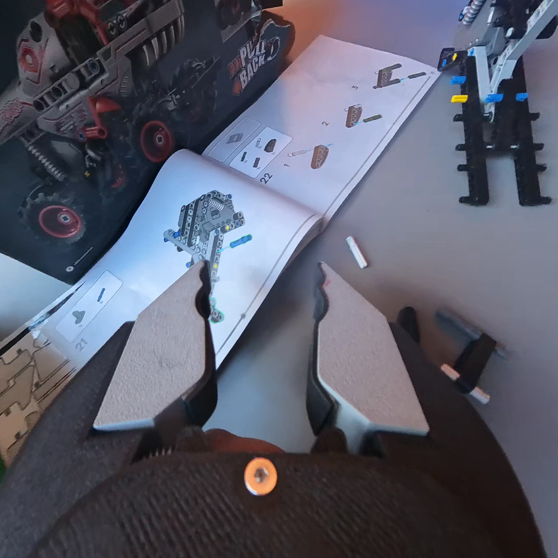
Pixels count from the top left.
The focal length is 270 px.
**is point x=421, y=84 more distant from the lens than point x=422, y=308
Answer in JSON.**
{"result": true}

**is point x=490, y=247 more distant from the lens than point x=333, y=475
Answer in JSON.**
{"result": true}

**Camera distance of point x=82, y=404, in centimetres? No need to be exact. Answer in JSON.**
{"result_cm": 6}

